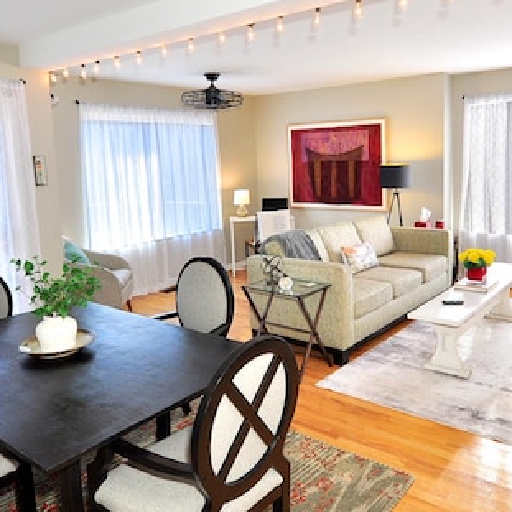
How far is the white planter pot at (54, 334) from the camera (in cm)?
219.9
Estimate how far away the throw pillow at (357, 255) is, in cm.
488.3
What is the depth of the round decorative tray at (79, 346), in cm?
223.0
